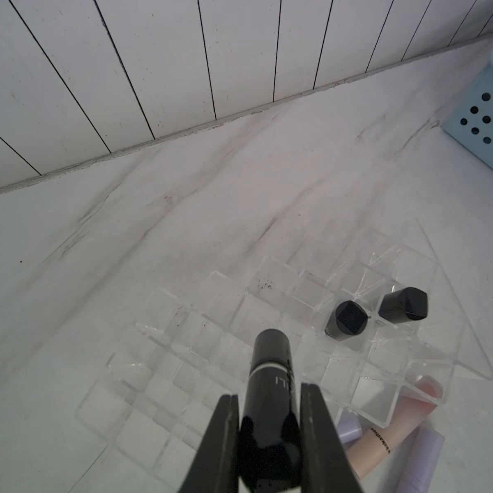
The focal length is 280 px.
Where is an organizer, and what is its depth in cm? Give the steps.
Pixel: (179, 362)
Opposite edges: (86, 426), (452, 289)
Apparent span = √((452 − 86)² + (426 − 289)²) = 391 px
Physical span ≈ 32.6 cm
Distance from the camera = focal length × physical span / apparent span = 280 × 32.6 / 391 = 23.3 cm
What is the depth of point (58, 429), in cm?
21.1
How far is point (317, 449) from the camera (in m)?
0.067
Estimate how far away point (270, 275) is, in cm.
25.2
